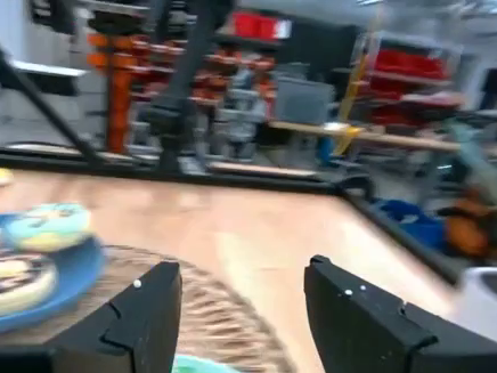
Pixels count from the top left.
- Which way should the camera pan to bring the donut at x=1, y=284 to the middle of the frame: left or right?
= left
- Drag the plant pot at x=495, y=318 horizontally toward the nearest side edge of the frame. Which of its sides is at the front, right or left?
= right
